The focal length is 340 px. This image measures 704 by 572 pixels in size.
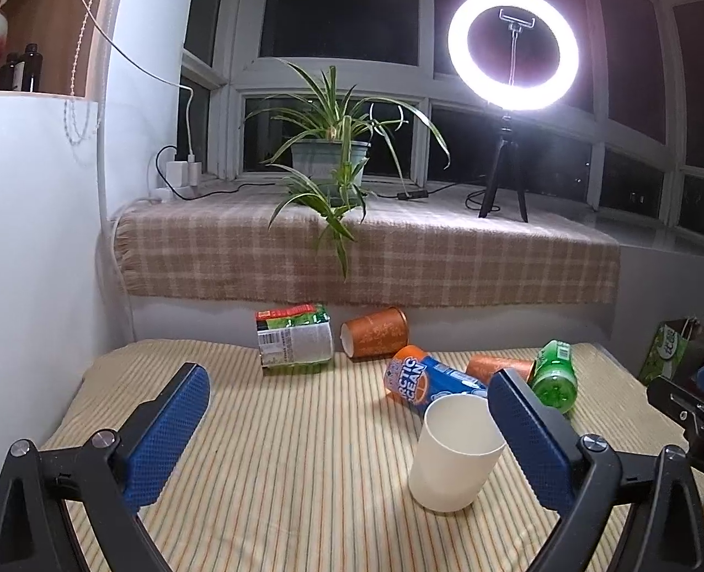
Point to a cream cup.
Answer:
[455, 456]

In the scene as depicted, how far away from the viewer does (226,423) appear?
338 mm

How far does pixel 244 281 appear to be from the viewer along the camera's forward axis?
1.605 ft

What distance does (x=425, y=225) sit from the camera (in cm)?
48.1

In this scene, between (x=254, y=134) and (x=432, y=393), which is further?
(x=254, y=134)

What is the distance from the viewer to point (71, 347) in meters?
0.36

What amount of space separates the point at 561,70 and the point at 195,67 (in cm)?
86.3

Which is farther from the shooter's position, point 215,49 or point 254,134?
point 254,134

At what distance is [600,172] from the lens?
1.19 metres

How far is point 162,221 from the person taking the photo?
446 mm

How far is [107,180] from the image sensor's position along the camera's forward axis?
42.4 centimetres

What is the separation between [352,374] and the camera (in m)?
0.45

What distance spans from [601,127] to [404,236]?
1.40 metres

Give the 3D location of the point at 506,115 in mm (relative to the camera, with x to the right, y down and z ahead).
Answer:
(292, -315, 531)

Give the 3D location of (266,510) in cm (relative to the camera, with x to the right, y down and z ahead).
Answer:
(-7.4, 19.8, 24.4)

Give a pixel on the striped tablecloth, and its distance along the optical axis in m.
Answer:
[289,476], 0.285 m

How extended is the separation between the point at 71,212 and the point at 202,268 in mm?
226

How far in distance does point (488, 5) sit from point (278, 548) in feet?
2.77

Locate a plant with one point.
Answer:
[331, 161]

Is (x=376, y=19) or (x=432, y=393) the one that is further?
(x=376, y=19)

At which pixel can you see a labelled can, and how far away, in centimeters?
(440, 381), 35.0 centimeters

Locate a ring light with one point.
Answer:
[513,46]
